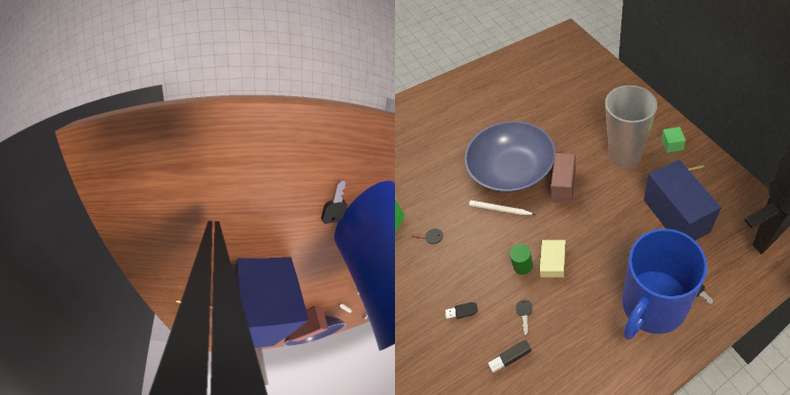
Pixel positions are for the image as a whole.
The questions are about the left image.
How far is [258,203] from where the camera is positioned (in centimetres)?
12.8

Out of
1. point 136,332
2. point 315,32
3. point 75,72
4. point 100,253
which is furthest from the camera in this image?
point 75,72

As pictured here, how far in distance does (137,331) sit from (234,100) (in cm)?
60.8

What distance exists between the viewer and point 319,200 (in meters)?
0.122

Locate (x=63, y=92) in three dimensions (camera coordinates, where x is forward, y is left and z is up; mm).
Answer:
(817, 786, 590)

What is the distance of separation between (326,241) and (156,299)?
0.215 meters

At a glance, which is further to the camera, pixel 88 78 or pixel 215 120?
pixel 88 78

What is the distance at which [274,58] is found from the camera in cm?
66.9

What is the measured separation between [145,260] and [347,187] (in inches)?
7.34

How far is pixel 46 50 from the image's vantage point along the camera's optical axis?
653 millimetres

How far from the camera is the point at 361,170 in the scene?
10.3cm

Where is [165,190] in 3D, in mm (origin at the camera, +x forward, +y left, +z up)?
(128, 21, 5)

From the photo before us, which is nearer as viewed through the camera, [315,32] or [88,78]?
[315,32]

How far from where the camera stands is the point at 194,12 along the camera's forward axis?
1.903 feet

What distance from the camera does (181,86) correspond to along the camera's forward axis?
79.6 cm

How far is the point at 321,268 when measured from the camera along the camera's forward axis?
17.2 centimetres

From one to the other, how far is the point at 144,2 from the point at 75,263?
104.4cm

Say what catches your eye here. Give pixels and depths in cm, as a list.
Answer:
- bowl [320,335]: 29.2 cm
- mug [394,258]: 6.9 cm
- block [270,298]: 12.9 cm
- key [335,205]: 11.8 cm
